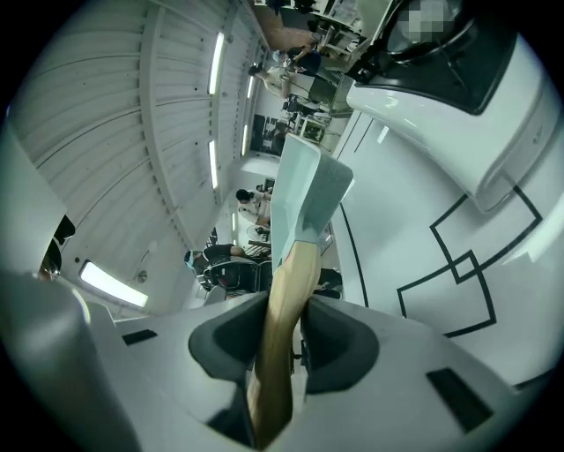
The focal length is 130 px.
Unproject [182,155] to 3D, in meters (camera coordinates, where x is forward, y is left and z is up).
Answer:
(2.211, 2.143, 1.529)

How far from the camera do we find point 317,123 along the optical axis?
9.749 ft

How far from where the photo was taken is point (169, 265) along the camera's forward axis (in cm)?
248.0

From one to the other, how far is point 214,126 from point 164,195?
235.3 centimetres

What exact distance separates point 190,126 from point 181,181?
1214 millimetres

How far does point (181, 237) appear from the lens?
9.391 ft

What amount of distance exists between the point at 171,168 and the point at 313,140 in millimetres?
3601

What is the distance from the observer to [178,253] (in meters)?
2.83

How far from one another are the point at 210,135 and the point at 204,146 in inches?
16.76

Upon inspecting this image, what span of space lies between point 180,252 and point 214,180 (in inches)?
81.58

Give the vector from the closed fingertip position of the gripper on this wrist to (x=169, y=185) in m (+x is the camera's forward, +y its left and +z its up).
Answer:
(1.761, 2.016, 0.803)

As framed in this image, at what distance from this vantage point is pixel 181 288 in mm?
2987

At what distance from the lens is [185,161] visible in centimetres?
236.1

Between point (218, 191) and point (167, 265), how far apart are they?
9.580 feet

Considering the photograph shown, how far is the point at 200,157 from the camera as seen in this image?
9.528 feet

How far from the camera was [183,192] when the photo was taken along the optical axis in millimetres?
2603

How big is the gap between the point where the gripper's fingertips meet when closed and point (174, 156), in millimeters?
3166

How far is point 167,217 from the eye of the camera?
2.25 m

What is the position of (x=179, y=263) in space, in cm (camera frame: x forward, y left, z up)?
(289.1, 273.4, -90.9)

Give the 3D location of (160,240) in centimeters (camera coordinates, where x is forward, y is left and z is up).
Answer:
(211.2, 248.4, -24.2)
